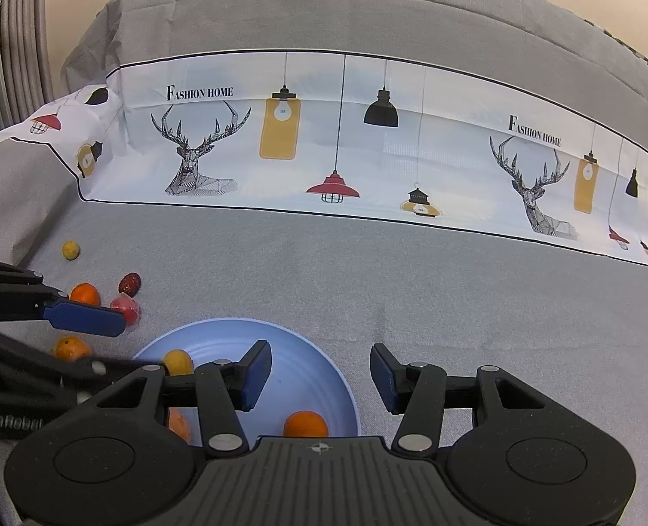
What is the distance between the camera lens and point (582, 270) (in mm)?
401

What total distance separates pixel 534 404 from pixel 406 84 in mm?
535

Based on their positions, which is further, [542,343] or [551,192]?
[551,192]

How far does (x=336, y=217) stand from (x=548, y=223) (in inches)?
15.55

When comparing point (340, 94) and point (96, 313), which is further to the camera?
point (340, 94)

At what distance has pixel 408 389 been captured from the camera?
0.300 feet

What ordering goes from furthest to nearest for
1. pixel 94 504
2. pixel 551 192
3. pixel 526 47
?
pixel 551 192
pixel 526 47
pixel 94 504

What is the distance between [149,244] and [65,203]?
0.687ft

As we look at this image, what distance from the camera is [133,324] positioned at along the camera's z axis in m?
0.29

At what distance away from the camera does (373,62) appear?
45.9 cm

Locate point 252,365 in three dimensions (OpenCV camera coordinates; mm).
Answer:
(-25, 35, 106)

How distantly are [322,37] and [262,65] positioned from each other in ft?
0.37

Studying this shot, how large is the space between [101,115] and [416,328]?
2.092ft

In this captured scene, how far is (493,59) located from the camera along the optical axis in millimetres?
425

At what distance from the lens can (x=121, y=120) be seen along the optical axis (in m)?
0.50

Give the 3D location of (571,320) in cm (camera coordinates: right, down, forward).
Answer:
(32.3, 7.2, 32.2)

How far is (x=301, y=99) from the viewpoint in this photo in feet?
1.63

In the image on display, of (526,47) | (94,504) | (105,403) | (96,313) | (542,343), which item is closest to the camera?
(94,504)

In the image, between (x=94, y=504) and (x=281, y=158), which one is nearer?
(x=94, y=504)

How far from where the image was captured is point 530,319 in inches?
12.69

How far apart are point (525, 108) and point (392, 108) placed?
0.848 feet

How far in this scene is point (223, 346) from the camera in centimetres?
27.2

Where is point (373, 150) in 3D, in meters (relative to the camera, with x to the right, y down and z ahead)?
(0.083, -0.190, 0.515)
